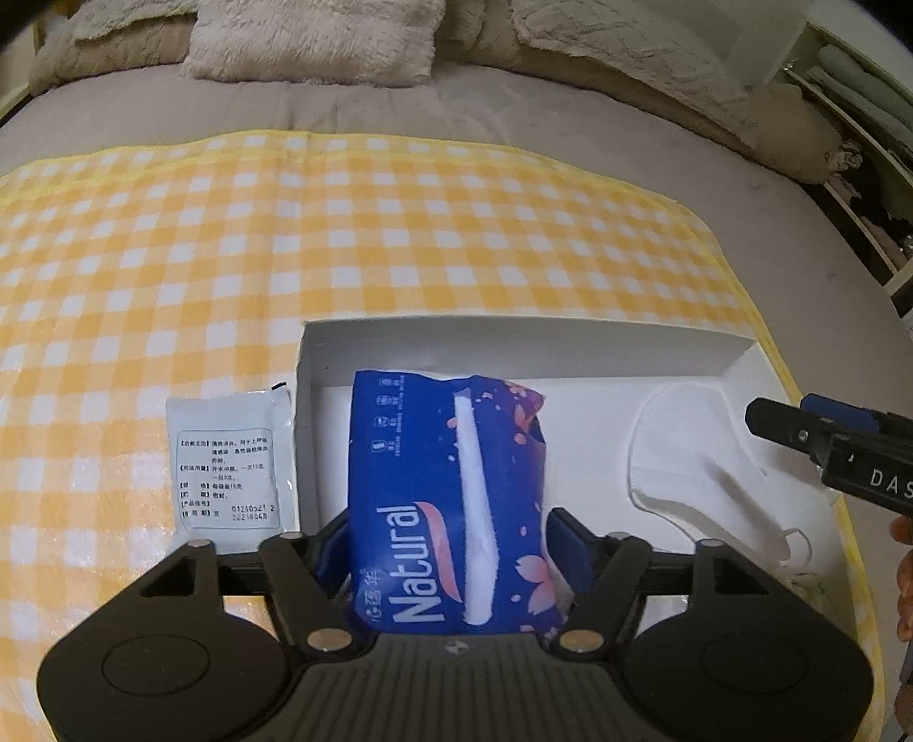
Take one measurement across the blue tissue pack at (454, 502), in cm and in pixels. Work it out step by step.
Real size ≈ 5.9 cm
Edge pixels: (348, 501), (541, 504)
Size in the image = √((541 - 348)² + (504 - 501)²) = 193 px
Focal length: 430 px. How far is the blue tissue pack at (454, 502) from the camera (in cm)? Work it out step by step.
Distance = focal length · real size / size in the image = 430 · 5.9 / 193 = 13.1 cm
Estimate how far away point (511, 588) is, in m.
0.111
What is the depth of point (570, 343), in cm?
22.7
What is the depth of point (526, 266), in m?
0.298
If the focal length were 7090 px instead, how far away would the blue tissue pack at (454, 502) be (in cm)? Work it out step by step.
Distance = focal length · real size / size in the image = 7090 · 5.9 / 193 = 216.7 cm
